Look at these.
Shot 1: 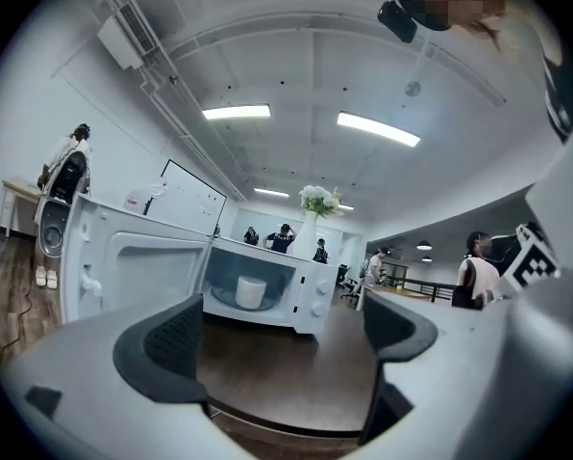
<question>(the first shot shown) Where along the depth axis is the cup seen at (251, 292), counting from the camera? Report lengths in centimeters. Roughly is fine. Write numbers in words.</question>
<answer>Forty-five centimetres</answer>
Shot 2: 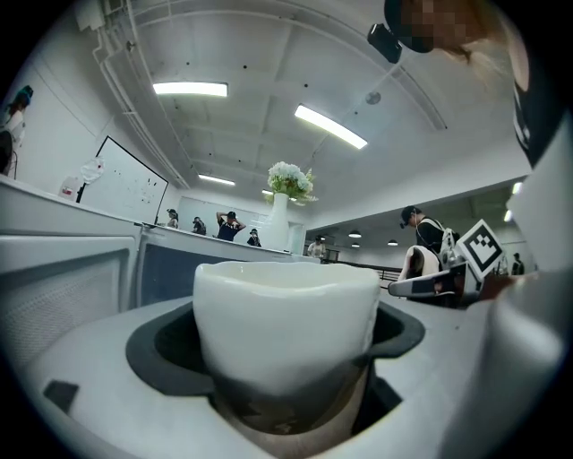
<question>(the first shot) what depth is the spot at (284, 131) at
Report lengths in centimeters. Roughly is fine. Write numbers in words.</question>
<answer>Three hundred thirteen centimetres</answer>
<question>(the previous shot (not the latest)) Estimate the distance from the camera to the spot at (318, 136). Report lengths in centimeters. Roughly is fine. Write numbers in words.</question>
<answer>Three hundred two centimetres</answer>
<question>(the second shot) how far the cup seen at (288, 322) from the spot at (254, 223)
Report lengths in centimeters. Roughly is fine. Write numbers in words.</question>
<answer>Five hundred fifty-four centimetres</answer>
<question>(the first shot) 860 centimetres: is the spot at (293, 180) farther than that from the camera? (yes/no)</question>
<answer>No</answer>
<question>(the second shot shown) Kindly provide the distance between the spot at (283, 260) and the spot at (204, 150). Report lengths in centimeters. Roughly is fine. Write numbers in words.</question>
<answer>Five hundred twelve centimetres</answer>
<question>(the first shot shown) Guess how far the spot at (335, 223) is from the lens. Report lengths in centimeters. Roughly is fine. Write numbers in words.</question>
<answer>Five hundred sixty-one centimetres</answer>
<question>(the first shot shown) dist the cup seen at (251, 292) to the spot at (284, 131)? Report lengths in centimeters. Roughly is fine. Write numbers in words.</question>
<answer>Three hundred seventy-four centimetres</answer>
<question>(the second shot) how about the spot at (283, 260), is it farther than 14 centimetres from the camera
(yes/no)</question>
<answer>Yes</answer>
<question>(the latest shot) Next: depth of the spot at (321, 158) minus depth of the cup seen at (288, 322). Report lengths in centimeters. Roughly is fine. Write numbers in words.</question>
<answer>Three hundred fifty-eight centimetres</answer>
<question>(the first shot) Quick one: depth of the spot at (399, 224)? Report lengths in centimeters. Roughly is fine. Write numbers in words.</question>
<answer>Three hundred fifty-one centimetres</answer>
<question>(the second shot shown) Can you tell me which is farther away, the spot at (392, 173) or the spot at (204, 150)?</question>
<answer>The spot at (204, 150)</answer>
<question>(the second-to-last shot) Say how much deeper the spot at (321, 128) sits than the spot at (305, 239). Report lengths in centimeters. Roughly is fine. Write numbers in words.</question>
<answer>Two hundred seventeen centimetres</answer>
